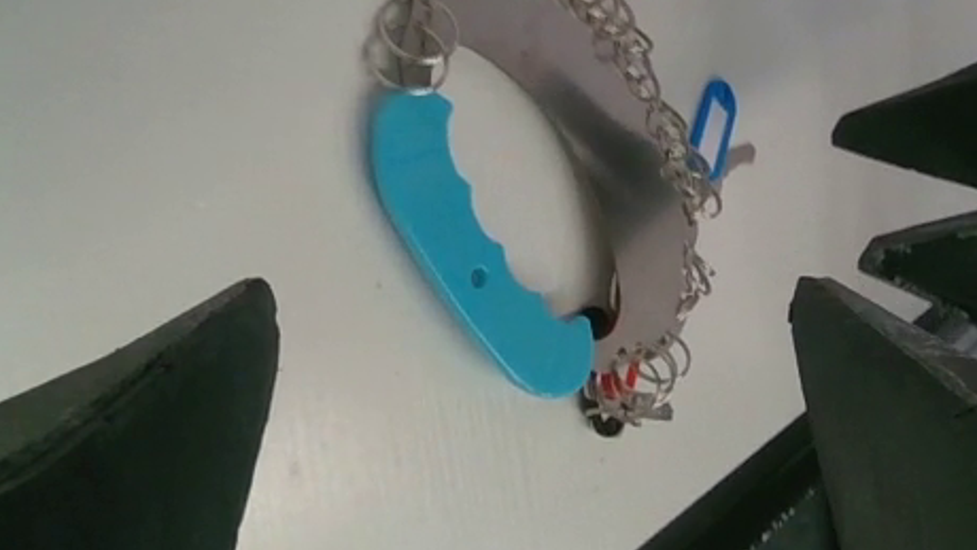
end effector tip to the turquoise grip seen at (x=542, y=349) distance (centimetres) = 15
